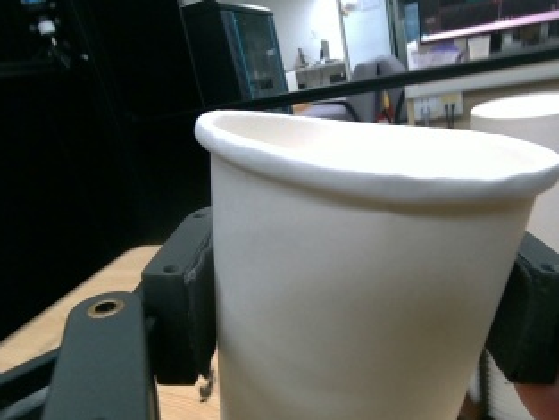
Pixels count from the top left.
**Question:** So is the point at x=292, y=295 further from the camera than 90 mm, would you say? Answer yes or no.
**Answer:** no

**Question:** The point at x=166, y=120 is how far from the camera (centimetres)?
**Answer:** 137.8 cm

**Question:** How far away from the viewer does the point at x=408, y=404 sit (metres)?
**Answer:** 0.065 m

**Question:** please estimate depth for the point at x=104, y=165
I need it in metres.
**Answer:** 1.432 m

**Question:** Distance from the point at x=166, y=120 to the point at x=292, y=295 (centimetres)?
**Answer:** 141.1 cm

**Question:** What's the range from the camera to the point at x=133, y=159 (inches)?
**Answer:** 56.4 in

